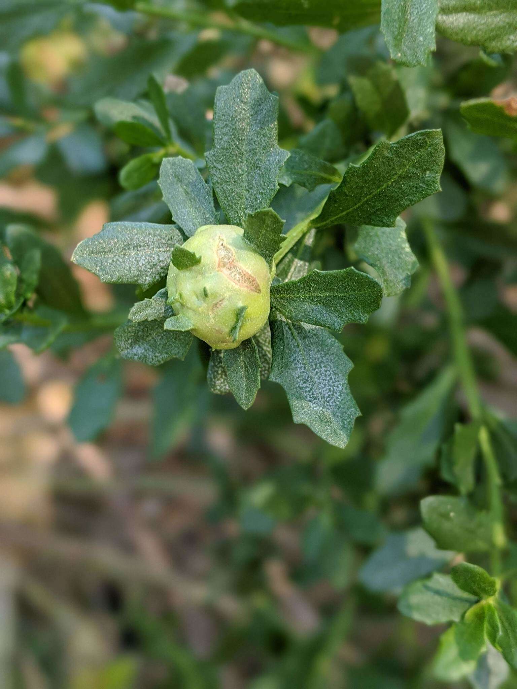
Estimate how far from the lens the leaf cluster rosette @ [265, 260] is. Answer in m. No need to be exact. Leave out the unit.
0.13
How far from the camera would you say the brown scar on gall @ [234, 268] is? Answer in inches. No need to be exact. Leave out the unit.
5
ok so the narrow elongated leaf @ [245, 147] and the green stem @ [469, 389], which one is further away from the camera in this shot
green stem
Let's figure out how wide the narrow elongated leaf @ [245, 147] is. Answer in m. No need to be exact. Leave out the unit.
0.01
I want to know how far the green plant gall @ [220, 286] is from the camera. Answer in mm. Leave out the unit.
129
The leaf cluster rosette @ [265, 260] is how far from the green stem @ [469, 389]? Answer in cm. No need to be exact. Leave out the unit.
9
